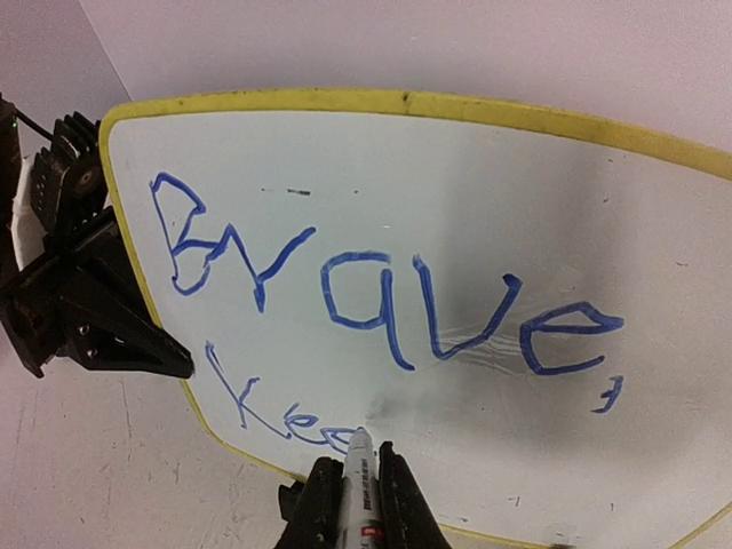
Looking through the camera, the spot at (597, 156) is about 2.8 inches away.
From where the picture was taken, the spot at (358, 68) is about 17.8 inches away.
Looking through the camera, the spot at (659, 44) is about 10.2 inches away.
The spot at (607, 203) sits 3.0 inches from the camera.
Between the spot at (509, 371) and the spot at (484, 78), the greater distance from the camera belongs to the spot at (484, 78).
The range from the camera to the spot at (204, 109) is 4.1 inches.
